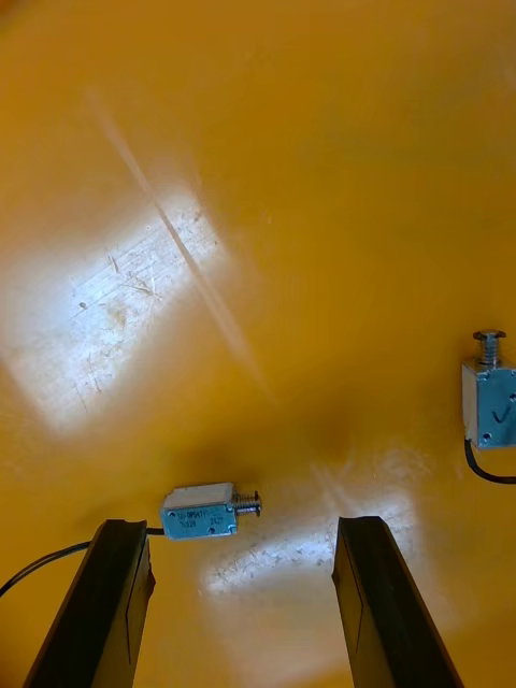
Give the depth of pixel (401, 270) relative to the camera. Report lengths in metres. 0.107 metres.
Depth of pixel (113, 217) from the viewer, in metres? 0.112 metres.
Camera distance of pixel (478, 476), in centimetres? 11.7 centimetres.
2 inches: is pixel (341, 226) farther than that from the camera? Yes.
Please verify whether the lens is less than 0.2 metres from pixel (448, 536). Yes.
